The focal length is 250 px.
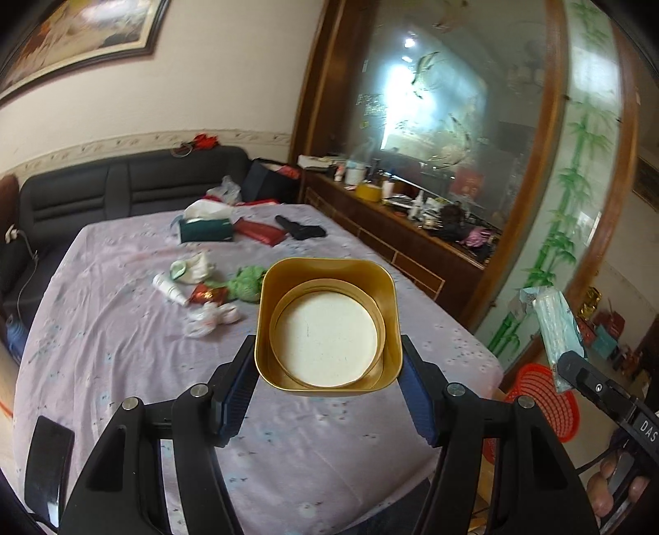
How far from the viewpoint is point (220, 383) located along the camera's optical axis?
0.255 ft

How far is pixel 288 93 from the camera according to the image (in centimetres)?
152.2

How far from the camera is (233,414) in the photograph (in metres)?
0.07

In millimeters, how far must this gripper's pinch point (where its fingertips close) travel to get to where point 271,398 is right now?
232

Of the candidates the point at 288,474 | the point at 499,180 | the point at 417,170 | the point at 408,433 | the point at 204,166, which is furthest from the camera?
the point at 204,166

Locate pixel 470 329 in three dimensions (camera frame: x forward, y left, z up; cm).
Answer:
(73.9, -47.6, -18.2)

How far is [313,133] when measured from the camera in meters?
1.33

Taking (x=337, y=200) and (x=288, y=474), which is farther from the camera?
(x=337, y=200)

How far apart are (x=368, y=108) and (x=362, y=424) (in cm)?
133.5

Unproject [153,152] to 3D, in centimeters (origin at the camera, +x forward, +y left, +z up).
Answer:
(120.0, 112.1, 78.5)

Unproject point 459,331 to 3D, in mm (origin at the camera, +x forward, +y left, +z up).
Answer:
(503, -292, -126)

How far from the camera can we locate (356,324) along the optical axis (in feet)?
0.36

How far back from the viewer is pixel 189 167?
130.4 centimetres

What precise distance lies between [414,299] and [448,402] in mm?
535

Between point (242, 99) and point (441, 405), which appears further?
point (242, 99)

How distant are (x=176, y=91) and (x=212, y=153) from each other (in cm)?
56.0

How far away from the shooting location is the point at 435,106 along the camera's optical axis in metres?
0.79

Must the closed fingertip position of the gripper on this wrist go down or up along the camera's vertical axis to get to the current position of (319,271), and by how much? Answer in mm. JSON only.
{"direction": "up", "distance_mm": 36}

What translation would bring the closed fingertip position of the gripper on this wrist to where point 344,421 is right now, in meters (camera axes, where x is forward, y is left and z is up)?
(0.166, -0.022, -0.160)

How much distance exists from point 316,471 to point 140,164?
170.1 centimetres

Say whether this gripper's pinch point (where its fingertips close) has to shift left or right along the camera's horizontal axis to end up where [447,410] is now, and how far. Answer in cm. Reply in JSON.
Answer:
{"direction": "right", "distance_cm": 4.0}

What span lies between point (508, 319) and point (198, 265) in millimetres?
919

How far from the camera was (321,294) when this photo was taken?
11.3cm

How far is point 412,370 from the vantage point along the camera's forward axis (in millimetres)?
91

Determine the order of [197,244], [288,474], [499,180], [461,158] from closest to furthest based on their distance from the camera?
[288,474]
[197,244]
[499,180]
[461,158]

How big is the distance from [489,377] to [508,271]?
1.379 feet

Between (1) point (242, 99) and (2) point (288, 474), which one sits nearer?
(2) point (288, 474)
